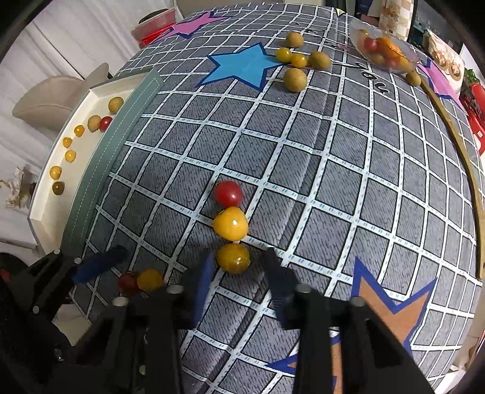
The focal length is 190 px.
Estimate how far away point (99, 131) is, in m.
0.212
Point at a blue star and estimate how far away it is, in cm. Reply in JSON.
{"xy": [248, 65], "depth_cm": 19.1}
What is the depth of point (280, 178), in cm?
14.1
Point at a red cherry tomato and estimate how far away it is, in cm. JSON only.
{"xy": [228, 190], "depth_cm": 13.1}
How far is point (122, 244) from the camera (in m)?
0.155
